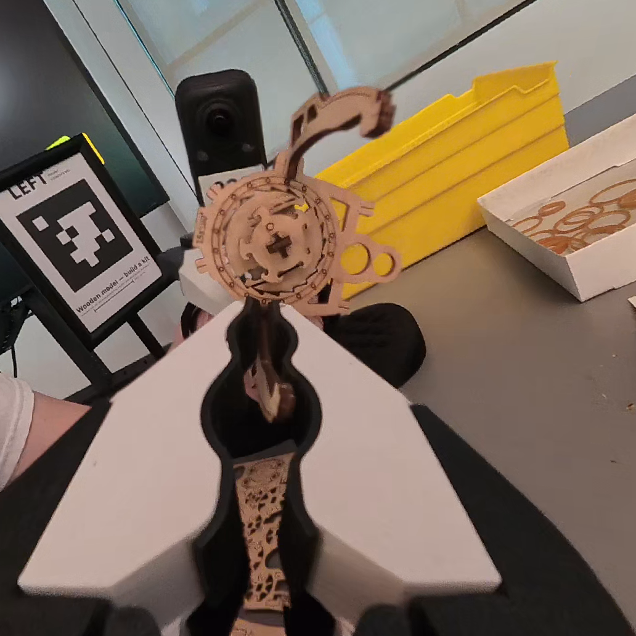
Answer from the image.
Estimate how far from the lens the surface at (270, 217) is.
The surface at (270, 217) sits about 15.0 centimeters away.

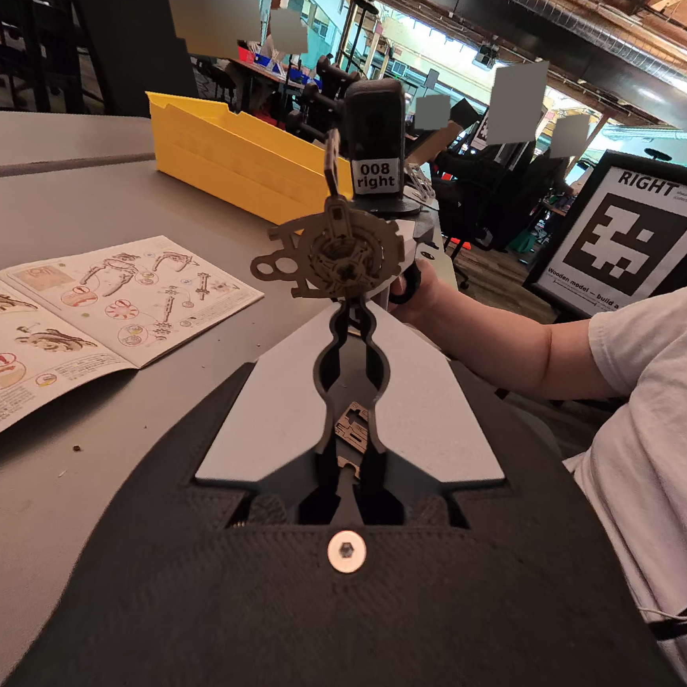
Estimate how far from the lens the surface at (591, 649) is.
The surface at (591, 649) sits about 4.1 centimeters away.

